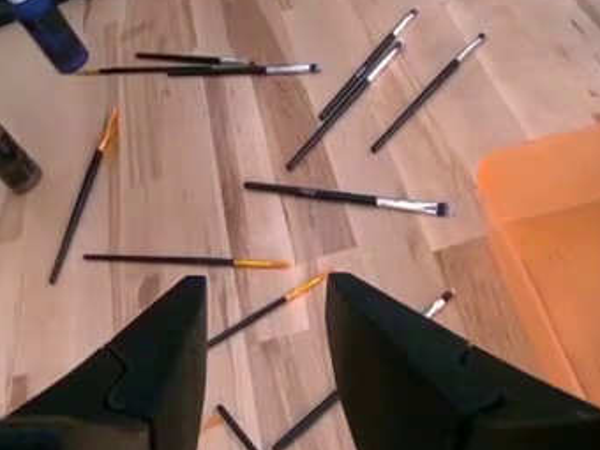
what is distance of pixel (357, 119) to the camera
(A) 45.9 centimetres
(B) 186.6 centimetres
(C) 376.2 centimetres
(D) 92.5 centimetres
A
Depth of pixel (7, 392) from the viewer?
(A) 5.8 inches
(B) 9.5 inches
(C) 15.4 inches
C
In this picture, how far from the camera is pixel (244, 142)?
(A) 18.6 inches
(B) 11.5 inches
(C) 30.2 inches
A
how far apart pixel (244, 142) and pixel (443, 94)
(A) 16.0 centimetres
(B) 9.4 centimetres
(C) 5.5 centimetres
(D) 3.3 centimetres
A
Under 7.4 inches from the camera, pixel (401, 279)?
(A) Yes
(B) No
B
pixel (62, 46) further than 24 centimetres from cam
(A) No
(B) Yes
B
